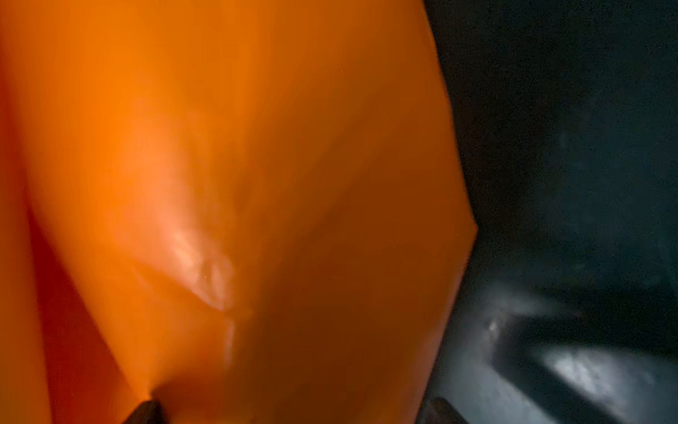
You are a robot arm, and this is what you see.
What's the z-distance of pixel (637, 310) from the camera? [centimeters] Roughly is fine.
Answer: About 9 cm.
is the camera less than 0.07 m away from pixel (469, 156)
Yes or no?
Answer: No.
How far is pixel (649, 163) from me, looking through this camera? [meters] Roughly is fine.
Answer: 0.08 m from the camera.
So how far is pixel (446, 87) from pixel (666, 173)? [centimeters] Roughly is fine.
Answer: Straight line: 5 cm.
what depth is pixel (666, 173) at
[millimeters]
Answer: The camera is 83 mm from pixel (666, 173).
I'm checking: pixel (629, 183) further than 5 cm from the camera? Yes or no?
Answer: Yes.
